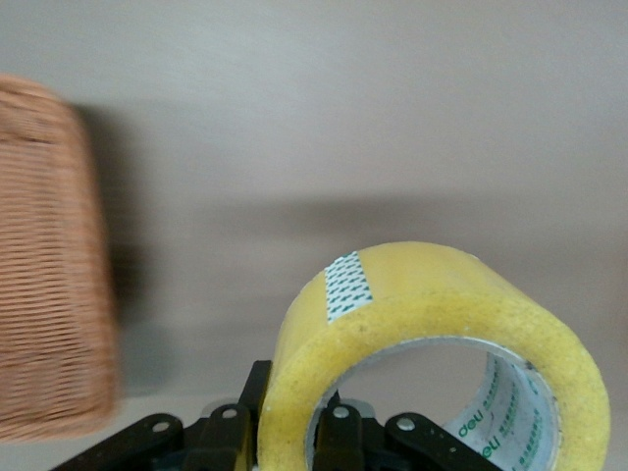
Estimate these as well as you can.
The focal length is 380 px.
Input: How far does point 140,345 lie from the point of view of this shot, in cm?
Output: roughly 32.0 centimetres
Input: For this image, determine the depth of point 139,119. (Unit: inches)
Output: roughly 10.7 inches
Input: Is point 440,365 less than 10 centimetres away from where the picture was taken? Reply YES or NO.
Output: NO
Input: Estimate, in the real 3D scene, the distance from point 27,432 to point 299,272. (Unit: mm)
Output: roughly 223 millimetres
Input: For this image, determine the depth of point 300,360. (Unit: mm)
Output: roughly 113 millimetres
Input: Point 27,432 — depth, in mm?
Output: roughly 267 millimetres
